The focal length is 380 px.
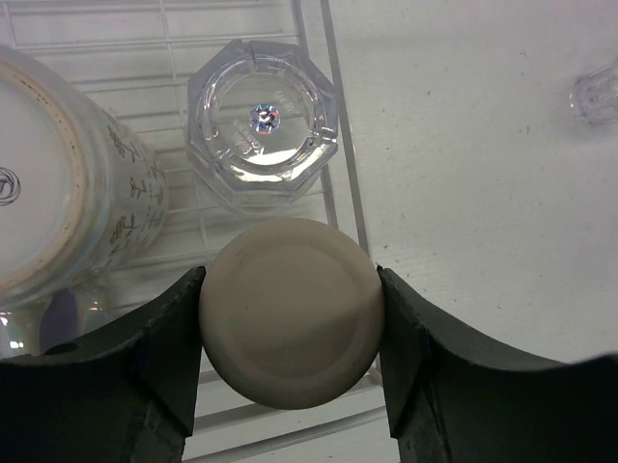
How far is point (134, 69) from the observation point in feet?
0.883

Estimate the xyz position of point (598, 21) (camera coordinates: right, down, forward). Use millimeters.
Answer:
(265, -199, 349)

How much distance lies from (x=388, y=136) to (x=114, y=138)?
0.733 ft

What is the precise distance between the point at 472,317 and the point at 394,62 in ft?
0.755

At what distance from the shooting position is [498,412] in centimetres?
5.6

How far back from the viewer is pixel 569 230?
351 millimetres

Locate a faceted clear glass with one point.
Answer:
(263, 121)

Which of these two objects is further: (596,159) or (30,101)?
(596,159)

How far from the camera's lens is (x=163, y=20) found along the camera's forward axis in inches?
10.71

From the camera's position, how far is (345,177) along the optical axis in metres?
0.304

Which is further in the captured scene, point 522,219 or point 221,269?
point 522,219

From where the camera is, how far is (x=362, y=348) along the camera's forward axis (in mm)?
117

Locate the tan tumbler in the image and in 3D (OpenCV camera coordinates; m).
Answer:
[290, 328], at (-0.008, 0.029, 0.116)

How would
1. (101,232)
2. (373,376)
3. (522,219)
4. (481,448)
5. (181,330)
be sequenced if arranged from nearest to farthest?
(481,448) < (181,330) < (101,232) < (373,376) < (522,219)

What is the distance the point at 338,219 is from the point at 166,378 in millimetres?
224

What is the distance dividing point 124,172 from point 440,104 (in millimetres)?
268

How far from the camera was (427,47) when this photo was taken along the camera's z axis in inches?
12.41

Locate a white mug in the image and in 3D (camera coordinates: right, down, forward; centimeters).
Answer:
[58, 193], at (-8.2, -1.3, 11.8)

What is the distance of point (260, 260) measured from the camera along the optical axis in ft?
0.398

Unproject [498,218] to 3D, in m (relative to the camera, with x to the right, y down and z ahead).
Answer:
(0.164, -0.014, 0.335)
